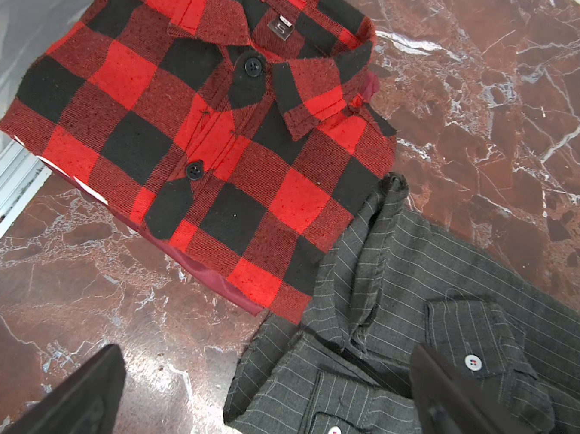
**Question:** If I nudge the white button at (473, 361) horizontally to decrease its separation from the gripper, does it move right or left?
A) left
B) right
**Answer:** A

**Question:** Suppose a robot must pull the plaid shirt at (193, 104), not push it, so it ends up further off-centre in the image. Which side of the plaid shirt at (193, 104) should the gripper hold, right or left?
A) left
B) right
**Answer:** A

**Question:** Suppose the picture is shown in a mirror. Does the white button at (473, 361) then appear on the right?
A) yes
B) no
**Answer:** B

